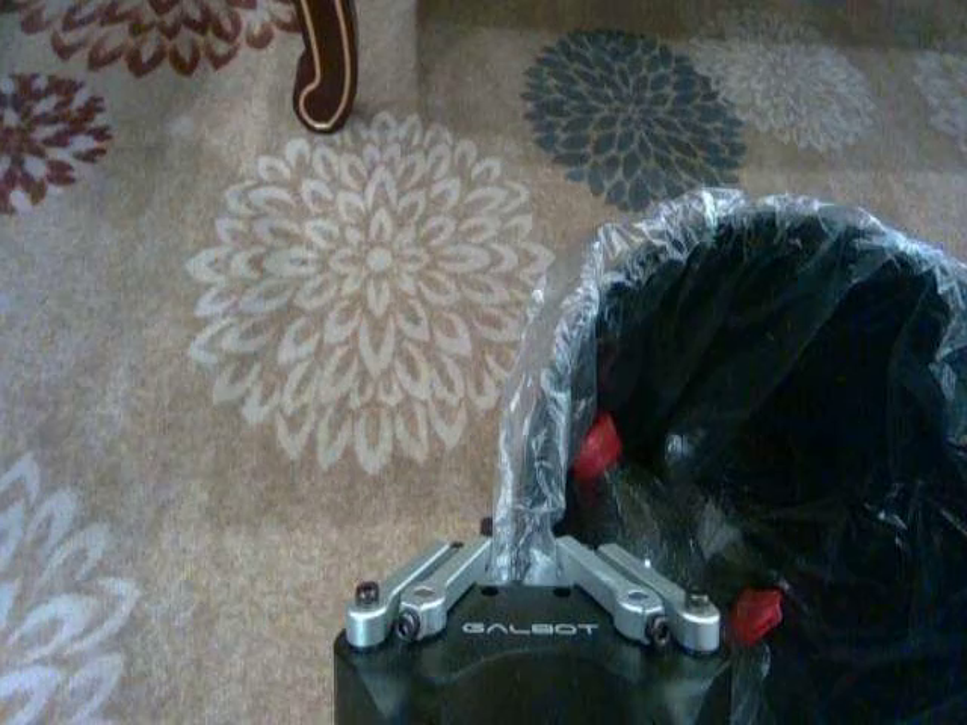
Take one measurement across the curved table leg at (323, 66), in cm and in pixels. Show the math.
True span ≈ 8.1 cm
Opposite edges: (298, 66), (357, 66)
Span in pixels = 357 - 298 = 59 px
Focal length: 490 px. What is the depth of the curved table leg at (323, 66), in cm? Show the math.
Depth = focal length * true span / span in pixels = 490 * 8.1 / 59 = 67.3 cm
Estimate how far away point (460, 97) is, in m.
0.773
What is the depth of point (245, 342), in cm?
55.3
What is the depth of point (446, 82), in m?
0.787
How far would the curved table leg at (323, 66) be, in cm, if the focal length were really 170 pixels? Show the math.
Depth = focal length * true span / span in pixels = 170 * 8.1 / 59 = 23.3 cm
